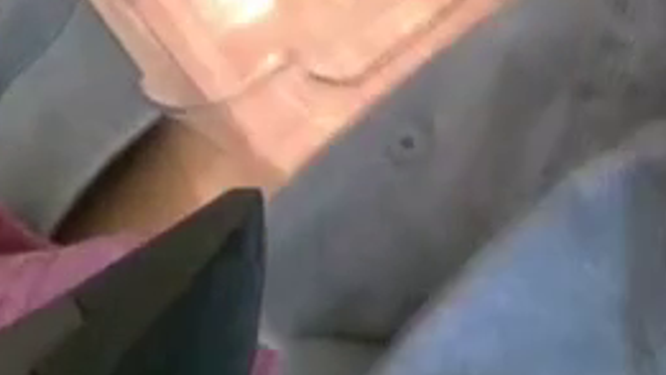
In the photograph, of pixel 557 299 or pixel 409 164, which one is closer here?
pixel 557 299

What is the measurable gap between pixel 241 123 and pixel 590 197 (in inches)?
11.37

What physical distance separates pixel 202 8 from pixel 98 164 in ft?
0.377

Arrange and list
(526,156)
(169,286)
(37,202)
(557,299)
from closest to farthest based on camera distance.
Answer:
1. (169,286)
2. (557,299)
3. (526,156)
4. (37,202)

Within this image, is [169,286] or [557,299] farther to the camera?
[557,299]

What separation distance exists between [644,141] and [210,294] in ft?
0.220

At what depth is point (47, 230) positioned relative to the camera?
0.361 m

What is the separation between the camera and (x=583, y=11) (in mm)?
157

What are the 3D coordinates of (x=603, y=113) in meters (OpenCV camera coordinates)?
(0.051, -0.014, 0.154)

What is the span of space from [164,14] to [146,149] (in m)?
0.083

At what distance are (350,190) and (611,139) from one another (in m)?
0.050

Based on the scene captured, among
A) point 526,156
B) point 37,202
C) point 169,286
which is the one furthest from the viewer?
point 37,202

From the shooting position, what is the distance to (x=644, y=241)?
11.7 centimetres

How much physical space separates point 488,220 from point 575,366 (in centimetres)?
3.5

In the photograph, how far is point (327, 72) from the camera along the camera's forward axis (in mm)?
390

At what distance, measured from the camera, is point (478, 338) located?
4.90 inches

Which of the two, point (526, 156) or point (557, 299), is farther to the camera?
point (526, 156)

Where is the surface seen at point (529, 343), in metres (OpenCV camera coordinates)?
(0.030, 0.023, 0.125)

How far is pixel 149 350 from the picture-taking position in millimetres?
72

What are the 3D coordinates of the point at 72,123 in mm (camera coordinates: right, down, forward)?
(-116, -29, 381)

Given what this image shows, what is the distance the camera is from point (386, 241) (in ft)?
0.521

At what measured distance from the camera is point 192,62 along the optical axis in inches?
16.66

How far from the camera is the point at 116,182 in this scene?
0.404 metres
